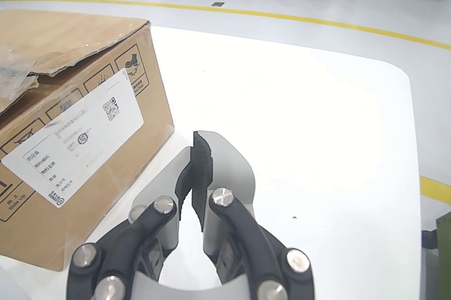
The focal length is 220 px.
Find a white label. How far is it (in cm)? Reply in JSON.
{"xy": [73, 144], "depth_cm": 19.3}
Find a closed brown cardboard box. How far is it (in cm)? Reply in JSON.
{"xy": [21, 117], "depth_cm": 14.9}
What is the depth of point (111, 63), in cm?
19.6
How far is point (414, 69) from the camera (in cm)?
132.1
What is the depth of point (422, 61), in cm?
136.8
